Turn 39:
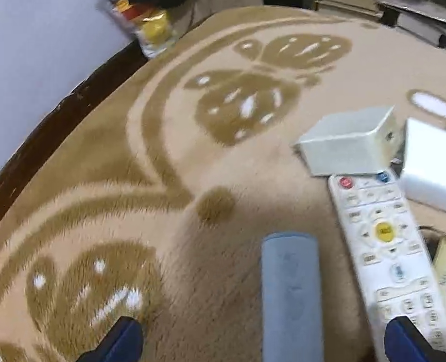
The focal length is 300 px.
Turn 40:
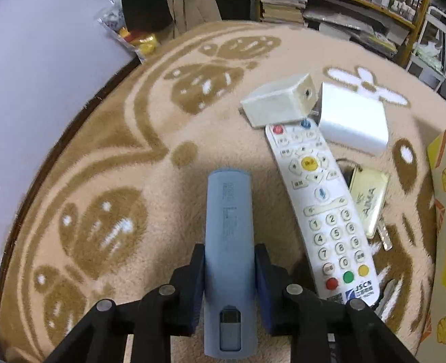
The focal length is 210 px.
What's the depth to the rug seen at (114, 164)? around 18.9 cm
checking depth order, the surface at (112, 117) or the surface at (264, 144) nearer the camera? the surface at (264, 144)
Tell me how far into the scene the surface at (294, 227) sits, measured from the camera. around 13.3 cm
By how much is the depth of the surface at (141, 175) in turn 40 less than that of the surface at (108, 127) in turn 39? 8.2 cm
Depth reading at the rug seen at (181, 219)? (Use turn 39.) around 18.3 cm
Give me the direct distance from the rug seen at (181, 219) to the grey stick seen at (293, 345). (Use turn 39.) around 10.2 cm
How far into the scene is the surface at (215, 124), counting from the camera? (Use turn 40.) around 18.0 cm
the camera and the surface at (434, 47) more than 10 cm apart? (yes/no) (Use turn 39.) yes
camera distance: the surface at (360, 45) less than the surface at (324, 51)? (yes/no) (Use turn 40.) no
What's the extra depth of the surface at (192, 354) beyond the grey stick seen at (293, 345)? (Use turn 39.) around 2.3 cm
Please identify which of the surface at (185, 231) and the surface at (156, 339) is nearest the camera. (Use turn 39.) the surface at (156, 339)
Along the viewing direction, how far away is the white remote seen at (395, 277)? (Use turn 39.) around 12.3 cm
